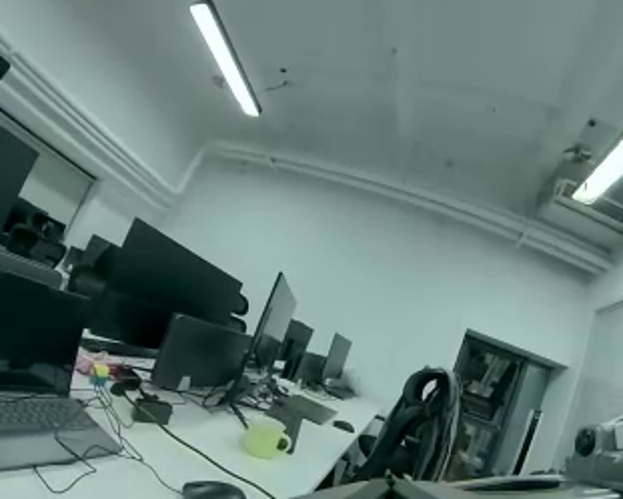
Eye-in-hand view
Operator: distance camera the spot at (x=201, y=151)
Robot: around 155.4 in
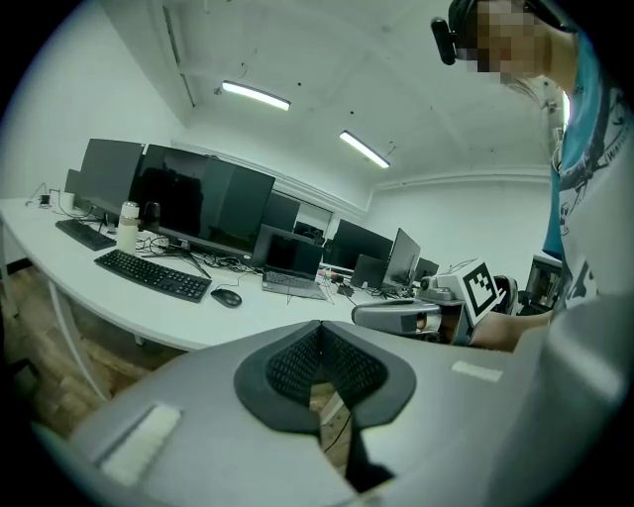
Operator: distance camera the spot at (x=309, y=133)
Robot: around 109.7 in
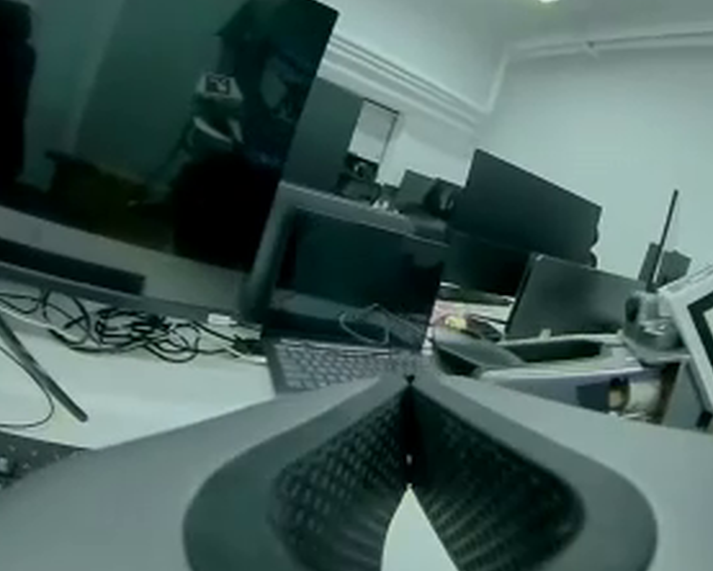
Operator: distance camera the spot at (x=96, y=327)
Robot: around 19.0 in
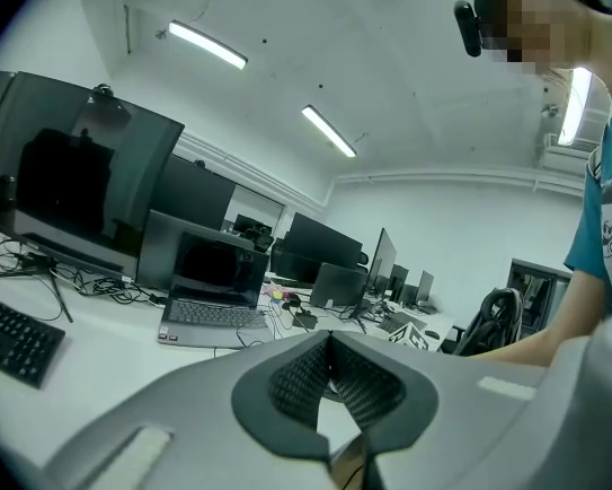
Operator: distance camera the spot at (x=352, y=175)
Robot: around 137.7 in
